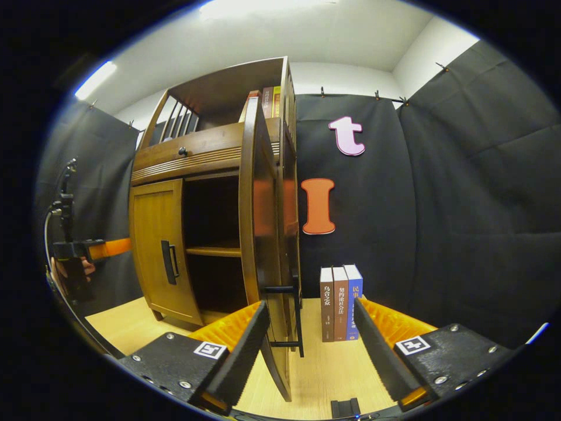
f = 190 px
Operator: In terms of depth, which comes first from the camera: pixel (343, 294) or pixel (421, 196)?
[A] pixel (421, 196)
[B] pixel (343, 294)
Robot: B
Operator: How do pixel (325, 110) and pixel (437, 144) compare, which is closer to the camera?
[A] pixel (325, 110)
[B] pixel (437, 144)
Robot: B
Operator: Quick one: depth of pixel (185, 308)?
[A] 808mm
[B] 293mm
[C] 177mm
[D] 486mm
Robot: D
